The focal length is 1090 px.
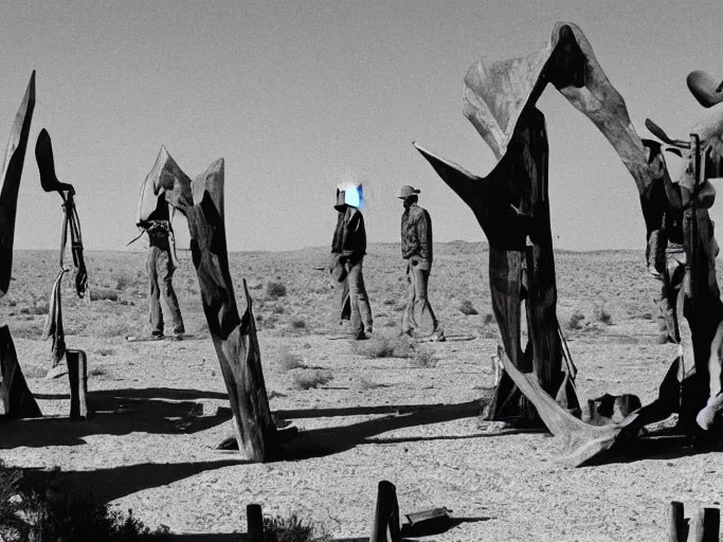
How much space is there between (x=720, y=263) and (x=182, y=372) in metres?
61.3

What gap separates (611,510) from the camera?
6.84 metres

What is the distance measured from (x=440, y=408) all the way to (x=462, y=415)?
0.56m

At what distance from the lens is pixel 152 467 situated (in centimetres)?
820

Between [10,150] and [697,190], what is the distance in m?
5.50

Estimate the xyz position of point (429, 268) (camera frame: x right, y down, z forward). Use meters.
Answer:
(1.08, -0.04, 17.40)

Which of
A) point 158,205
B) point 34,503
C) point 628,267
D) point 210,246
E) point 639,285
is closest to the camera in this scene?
point 34,503

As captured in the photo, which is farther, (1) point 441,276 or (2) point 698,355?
(1) point 441,276

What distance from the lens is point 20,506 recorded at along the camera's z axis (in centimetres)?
655

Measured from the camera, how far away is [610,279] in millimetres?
48368

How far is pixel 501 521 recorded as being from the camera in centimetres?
667

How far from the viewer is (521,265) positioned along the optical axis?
8.87m

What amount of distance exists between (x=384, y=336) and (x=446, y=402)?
695 centimetres

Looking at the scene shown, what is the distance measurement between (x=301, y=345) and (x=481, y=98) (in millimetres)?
8697

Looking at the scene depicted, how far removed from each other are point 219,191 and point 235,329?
41.8 inches

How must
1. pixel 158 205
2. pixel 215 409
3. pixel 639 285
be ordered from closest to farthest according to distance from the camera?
pixel 215 409
pixel 158 205
pixel 639 285

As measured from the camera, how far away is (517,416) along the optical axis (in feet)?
31.5

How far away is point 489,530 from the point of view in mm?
6451

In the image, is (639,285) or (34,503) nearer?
(34,503)

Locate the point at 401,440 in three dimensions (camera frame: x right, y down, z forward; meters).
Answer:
(0.34, 1.43, 9.19)

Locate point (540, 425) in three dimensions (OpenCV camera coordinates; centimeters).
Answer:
(155, 134, 953)

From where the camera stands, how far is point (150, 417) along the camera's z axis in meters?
10.4

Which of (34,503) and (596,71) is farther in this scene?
(596,71)
